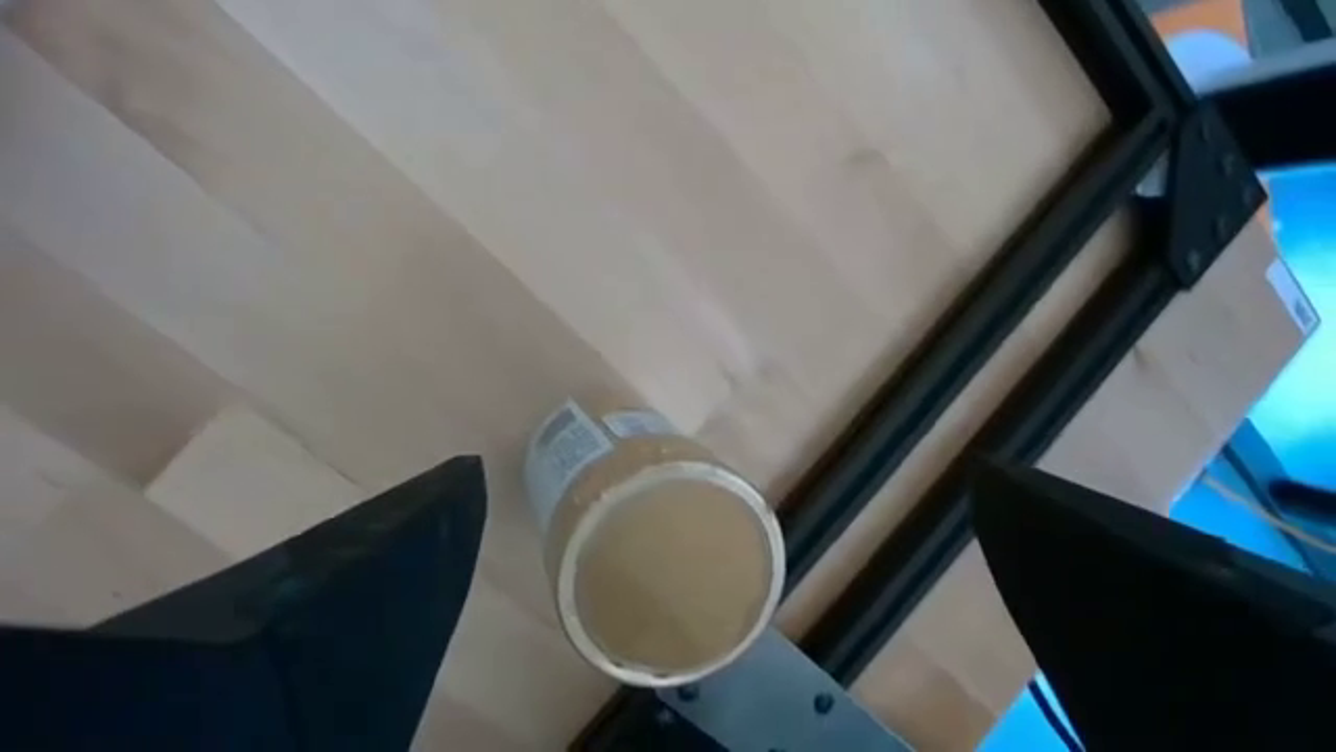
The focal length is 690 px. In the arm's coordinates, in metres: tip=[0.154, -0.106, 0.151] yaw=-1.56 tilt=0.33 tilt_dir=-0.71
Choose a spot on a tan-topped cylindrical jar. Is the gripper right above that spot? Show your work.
Tan-topped cylindrical jar: at (660, 529)
Where the gripper would land: (602, 373)
Gap right in the image ≈ 0.000 m
Gap up in the image ≈ -0.026 m
Image right, in the arm's axes = (cos(yaw), sin(yaw)) = (cos(-1.56), sin(-1.56)) = (0.011, -1.000)
Image up, in the arm's axes = (-sin(yaw), cos(yaw)) = (1.000, 0.011)
Move = gap right × image right + gap up × image up = 0.000 × (0.011, -1.000) + (-0.026) × (1.000, 0.011) = (-0.026, 0.000) m
Goal = tip + move = (0.154, -0.106) + (-0.026, 0.000) = (0.128, -0.106) m
Length of the move = √((-0.026)² + 0.000²) = 0.026 m
Lined up (within 0.02 m)? 0.026 ≥ 0.02, so no
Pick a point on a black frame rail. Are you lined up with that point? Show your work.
Black frame rail: at (1165, 126)
Where the gripper would land: (602, 373)
Gap right in the image ≈ 0.251 m
Gap up in the image ≈ 0.105 m
Image right, in the arm's axes = (cos(yaw), sin(yaw)) = (cos(-1.56), sin(-1.56)) = (0.011, -1.000)
Image up, in the arm's axes = (-sin(yaw), cos(yaw)) = (1.000, 0.011)
Move = gap right × image right + gap up × image up = 0.251 × (0.011, -1.000) + 0.105 × (1.000, 0.011) = (0.108, -0.250) m
Goal = tip + move = (0.154, -0.106) + (0.108, -0.250) = (0.262, -0.356) m
Length of the move = √(0.108² + (-0.250)²) = 0.272 m
Lined up (within 0.02 m)? 0.272 ≥ 0.02, so no
